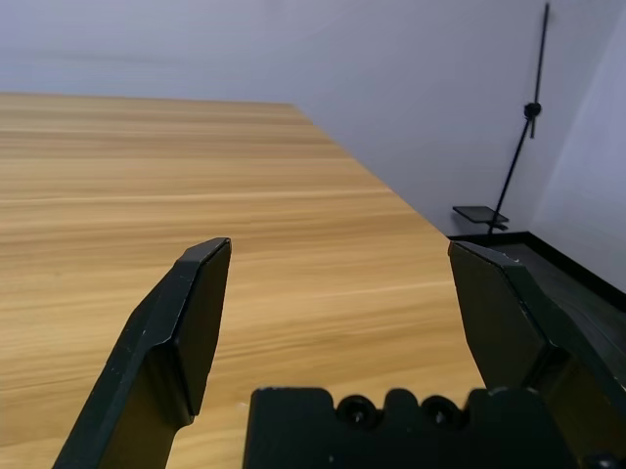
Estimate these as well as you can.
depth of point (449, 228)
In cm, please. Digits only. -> 160.9
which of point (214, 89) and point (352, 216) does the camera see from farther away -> point (214, 89)
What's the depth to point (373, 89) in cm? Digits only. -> 119.3
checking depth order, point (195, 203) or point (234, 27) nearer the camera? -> point (195, 203)
